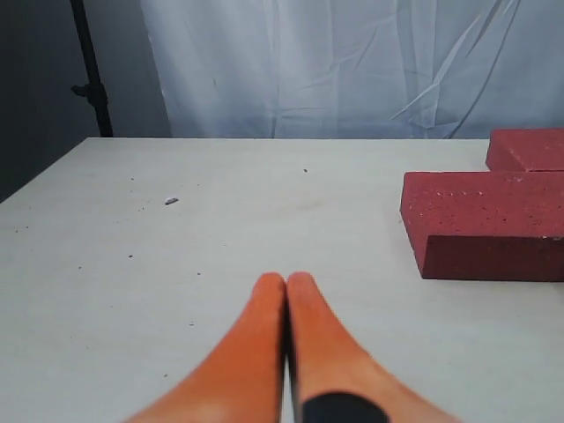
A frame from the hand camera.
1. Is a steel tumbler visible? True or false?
False.
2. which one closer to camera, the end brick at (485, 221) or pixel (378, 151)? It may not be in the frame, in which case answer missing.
The end brick at (485, 221).
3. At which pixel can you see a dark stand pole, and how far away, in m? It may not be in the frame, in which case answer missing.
(92, 79), 0.694 meters
